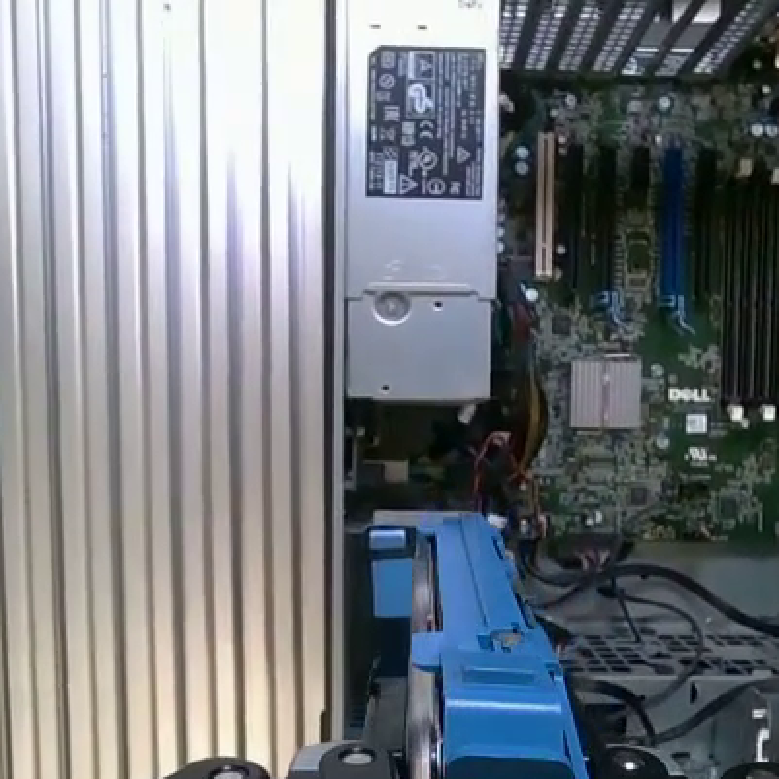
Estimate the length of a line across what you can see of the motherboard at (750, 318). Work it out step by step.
Real span: about 28.3 cm
Edges: (750, 84), (750, 541)
Apparent span = 541 - 84 = 457 px
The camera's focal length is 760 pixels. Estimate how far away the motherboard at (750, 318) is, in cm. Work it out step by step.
Distance from the camera = focal length * real span / apparent span = 760 * 28.3 / 457 = 47.1 cm
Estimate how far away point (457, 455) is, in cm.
41.9
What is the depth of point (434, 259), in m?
0.327
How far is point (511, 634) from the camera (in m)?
0.140
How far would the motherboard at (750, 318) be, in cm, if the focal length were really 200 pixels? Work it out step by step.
Distance from the camera = focal length * real span / apparent span = 200 * 28.3 / 457 = 12.4 cm
